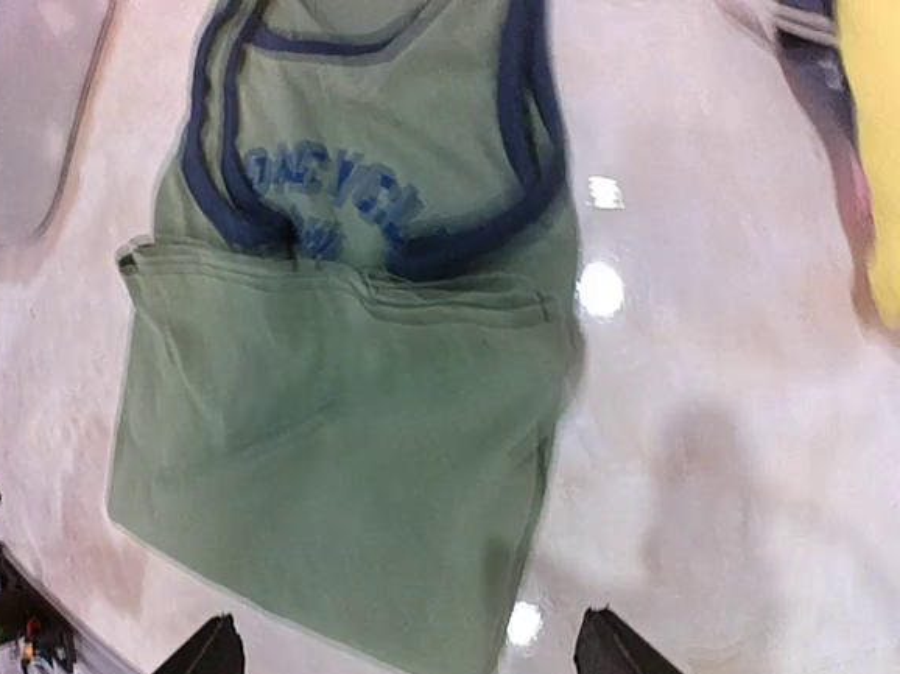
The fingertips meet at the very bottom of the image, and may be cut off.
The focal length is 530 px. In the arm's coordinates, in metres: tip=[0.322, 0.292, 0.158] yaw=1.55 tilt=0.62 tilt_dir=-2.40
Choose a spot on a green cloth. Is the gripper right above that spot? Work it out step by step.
Green cloth: at (333, 447)
Where the gripper would land: (558, 486)
Gap right in the image ~ -0.108 m
Gap up in the image ~ 0.016 m
Image right, in the arm's axes = (cos(yaw), sin(yaw)) = (cos(1.55), sin(1.55)) = (0.021, 1.000)
Image up, in the arm's axes = (-sin(yaw), cos(yaw)) = (-1.000, 0.021)
Move = gap right * image right + gap up * image up = -0.108 * (0.021, 1.000) + 0.016 * (-1.000, 0.021) = (-0.018, -0.108) m
Target = tip + move = (0.322, 0.292) + (-0.018, -0.108) = (0.304, 0.184) m
Length of the move = sqrt((-0.018)**2 + (-0.108)**2) = 0.109 m
Lined up (within 0.02 m)? 0.109 >= 0.02, so no
